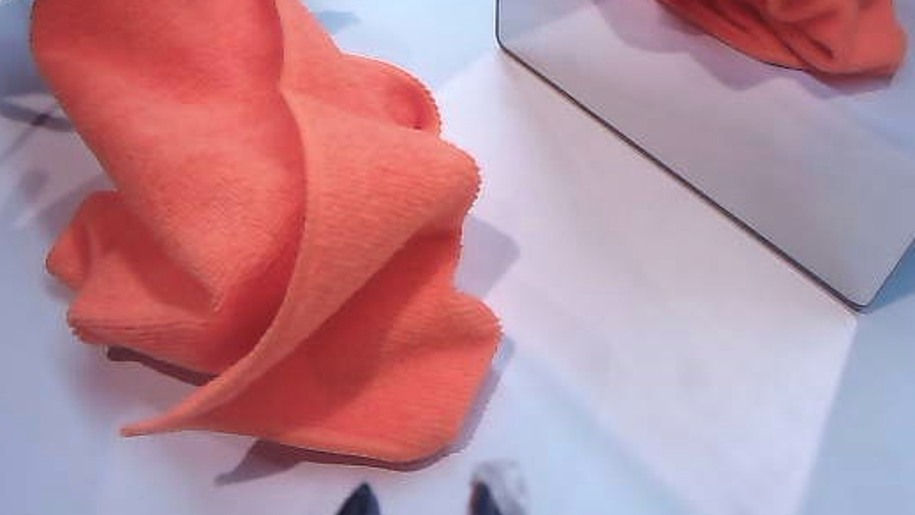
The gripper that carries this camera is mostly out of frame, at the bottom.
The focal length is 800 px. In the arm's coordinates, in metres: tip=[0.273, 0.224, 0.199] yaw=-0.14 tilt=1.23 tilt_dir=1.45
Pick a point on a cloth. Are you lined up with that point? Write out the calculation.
Cloth: pixel (261, 205)
Spot straight below the gripper: below the picture
Offset right in the picture ≈ -0.070 m
Offset up in the picture ≈ 0.116 m
Picture right, in the arm's axes = (cos(yaw), sin(yaw)) = (cos(-0.14), sin(-0.14)) = (0.990, -0.140)
Picture up, in the arm's axes = (-sin(yaw), cos(yaw)) = (0.140, 0.990)
Move = offset right × picture right + offset up × picture up = -0.070 × (0.990, -0.140) + 0.116 × (0.140, 0.990) = (-0.053, 0.125) m
Target = tip + move = (0.273, 0.224) + (-0.053, 0.125) = (0.220, 0.349) m
Distance to move = √((-0.053)² + 0.125²) = 0.136 m
Lined up (within 0.02 m)? 0.136 ≥ 0.02, so no
